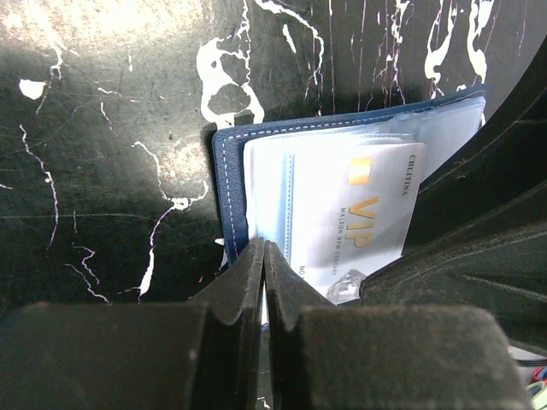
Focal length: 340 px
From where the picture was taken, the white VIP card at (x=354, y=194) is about 14.2 centimetres away.
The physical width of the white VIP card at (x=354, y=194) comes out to 5.4 centimetres.
